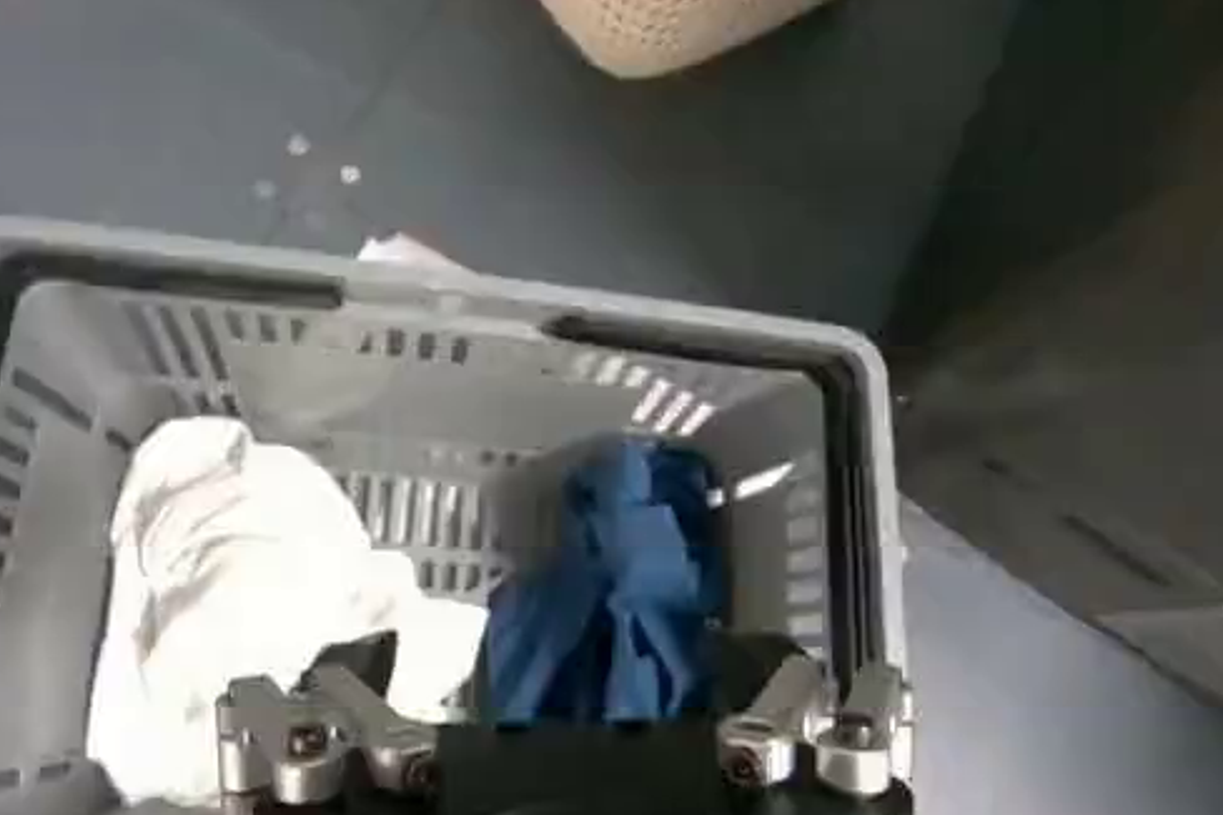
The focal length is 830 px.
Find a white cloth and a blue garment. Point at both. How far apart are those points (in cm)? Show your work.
White cloth: pixel (206, 515), depth ≈ 41.3 cm
Blue garment: pixel (585, 655), depth ≈ 41.9 cm
Difference in the image plane ≈ 20.3 cm
Depth difference = 41.9 − 41.3 = 0.6 cm
Total distance = √(difference in the image plane² + depth difference²) = √(20.3² + 0.6²) = 20.3 cm
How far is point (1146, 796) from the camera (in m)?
0.495
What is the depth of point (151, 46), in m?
0.516
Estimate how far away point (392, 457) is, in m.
0.476
